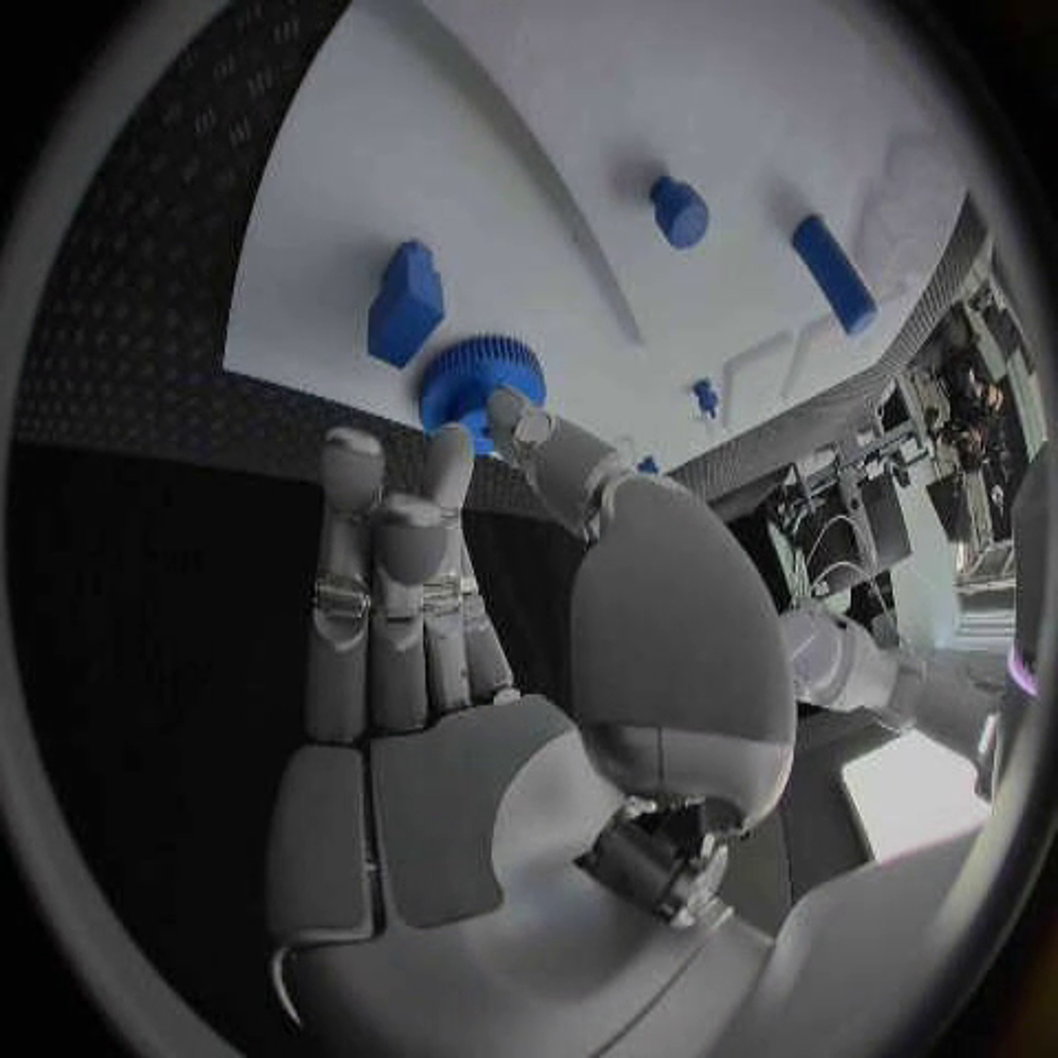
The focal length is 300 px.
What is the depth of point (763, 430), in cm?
29.6
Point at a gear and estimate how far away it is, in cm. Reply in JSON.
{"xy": [483, 382], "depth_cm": 11.5}
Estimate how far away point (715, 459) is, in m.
0.356
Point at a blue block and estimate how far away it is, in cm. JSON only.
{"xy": [404, 307], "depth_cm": 6.2}
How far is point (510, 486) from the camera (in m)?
0.275
